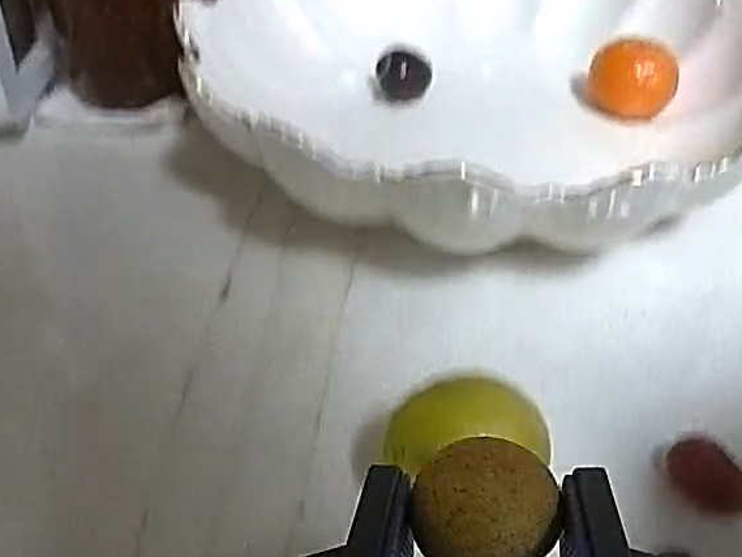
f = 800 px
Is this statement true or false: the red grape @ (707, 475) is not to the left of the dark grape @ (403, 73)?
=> true
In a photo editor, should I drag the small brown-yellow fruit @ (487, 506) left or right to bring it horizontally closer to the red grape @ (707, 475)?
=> right
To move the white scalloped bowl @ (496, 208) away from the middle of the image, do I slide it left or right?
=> right
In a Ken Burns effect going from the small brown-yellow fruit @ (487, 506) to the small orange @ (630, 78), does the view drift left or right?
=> right
